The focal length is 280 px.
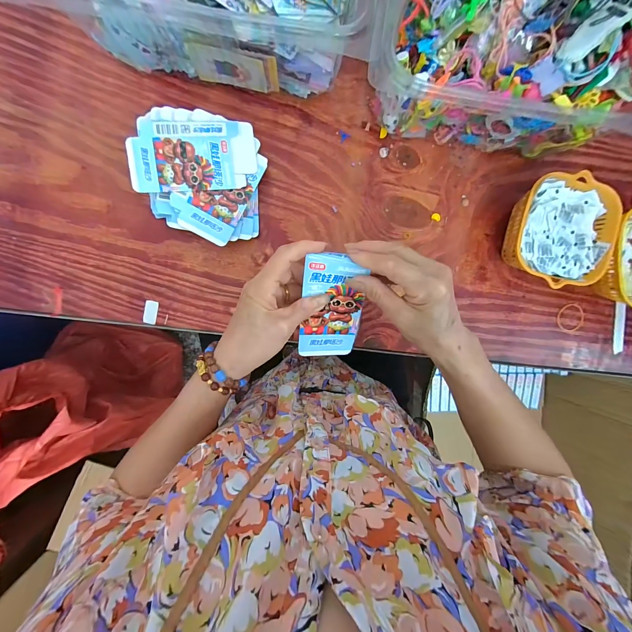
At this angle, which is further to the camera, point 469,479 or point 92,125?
point 92,125

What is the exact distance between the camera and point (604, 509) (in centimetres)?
64.3

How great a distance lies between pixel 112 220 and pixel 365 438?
42.2 cm

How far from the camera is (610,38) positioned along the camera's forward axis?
0.877ft

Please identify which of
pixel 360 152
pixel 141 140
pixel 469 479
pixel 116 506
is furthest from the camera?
pixel 360 152

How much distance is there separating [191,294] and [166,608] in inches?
12.63

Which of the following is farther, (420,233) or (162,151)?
(420,233)

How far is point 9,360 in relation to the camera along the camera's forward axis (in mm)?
743

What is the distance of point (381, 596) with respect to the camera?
0.528ft

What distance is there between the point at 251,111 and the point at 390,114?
0.607ft

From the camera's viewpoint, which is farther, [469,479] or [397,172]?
[397,172]

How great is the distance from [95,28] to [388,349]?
0.521 metres

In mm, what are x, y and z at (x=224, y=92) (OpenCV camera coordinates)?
(-124, -302, 374)

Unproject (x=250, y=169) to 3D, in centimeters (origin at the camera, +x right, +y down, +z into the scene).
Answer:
(-8.6, -19.2, 36.1)

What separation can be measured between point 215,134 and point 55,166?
0.718ft

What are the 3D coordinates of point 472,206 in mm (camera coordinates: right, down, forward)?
(236, -166, 416)

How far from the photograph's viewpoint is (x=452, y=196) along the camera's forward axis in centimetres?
41.5

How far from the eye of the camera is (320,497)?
0.210 metres

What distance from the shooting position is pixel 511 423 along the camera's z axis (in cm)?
29.1

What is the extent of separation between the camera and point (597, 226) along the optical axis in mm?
395

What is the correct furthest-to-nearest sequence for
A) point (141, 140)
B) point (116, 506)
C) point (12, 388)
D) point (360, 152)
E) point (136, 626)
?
point (12, 388), point (360, 152), point (141, 140), point (116, 506), point (136, 626)

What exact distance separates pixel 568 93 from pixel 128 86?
0.523 m

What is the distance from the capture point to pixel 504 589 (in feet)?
0.506
